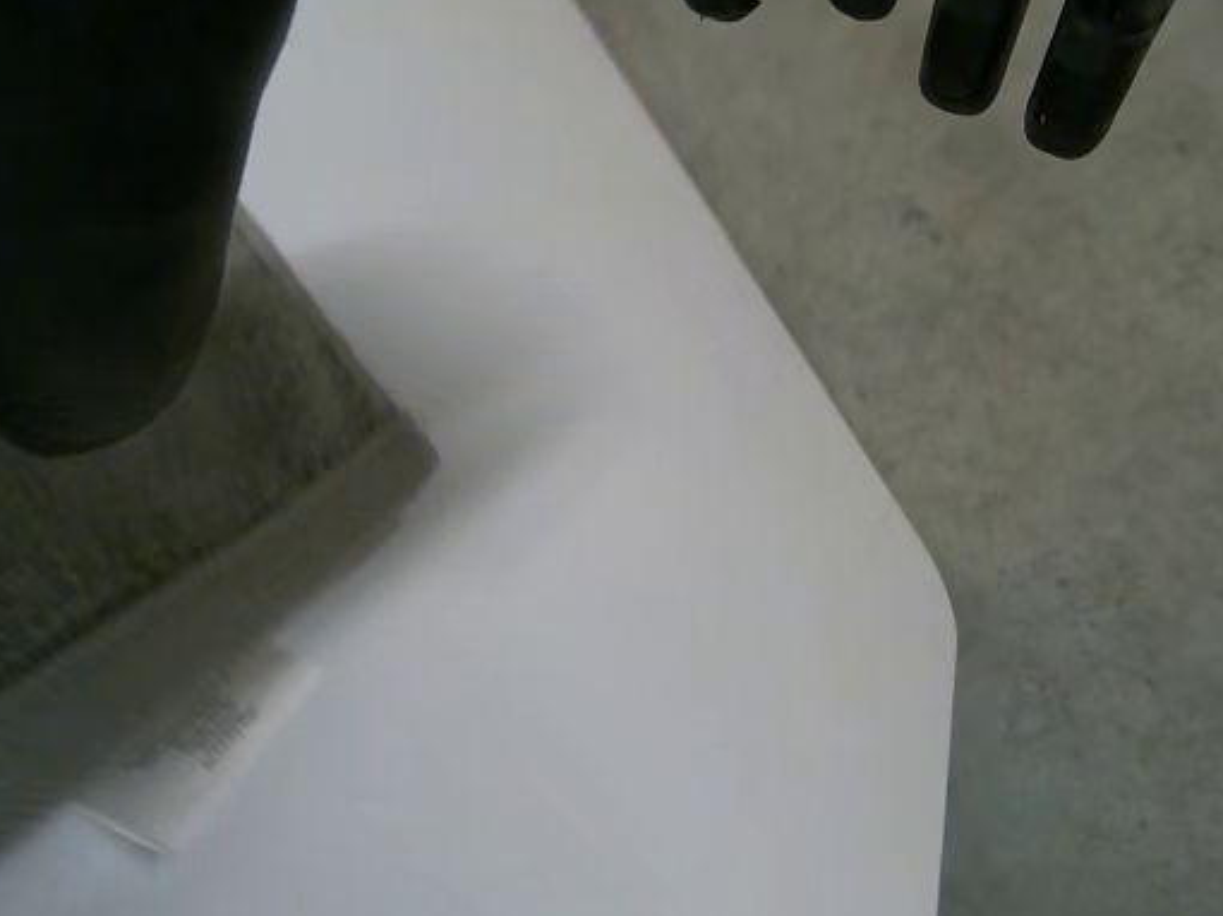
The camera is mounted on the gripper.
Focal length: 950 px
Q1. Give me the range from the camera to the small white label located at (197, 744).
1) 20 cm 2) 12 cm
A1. 1) 20 cm

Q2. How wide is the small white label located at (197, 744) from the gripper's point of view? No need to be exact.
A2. 2 cm

